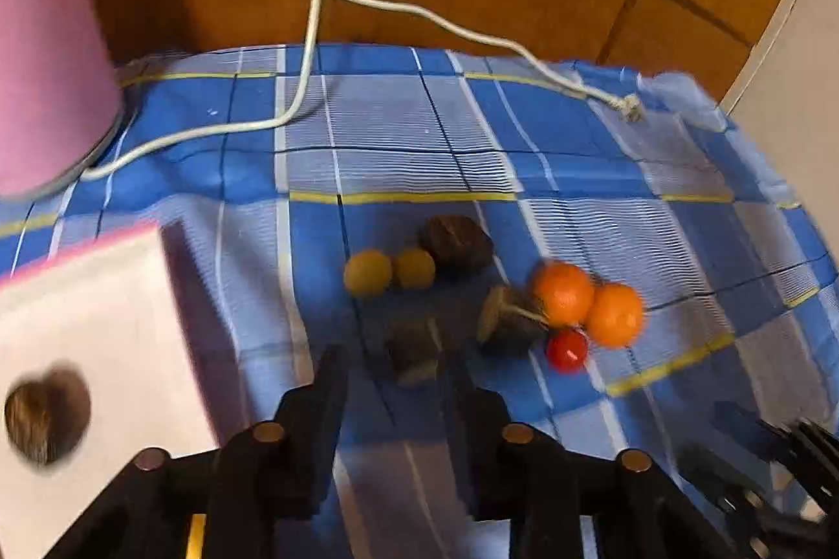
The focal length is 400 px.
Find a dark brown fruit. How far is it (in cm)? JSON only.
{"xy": [456, 242], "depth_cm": 23.0}
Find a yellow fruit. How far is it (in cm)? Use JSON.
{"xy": [369, 269], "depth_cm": 21.0}
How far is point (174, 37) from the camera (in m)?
0.333
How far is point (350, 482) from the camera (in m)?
0.158
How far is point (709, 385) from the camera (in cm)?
21.8
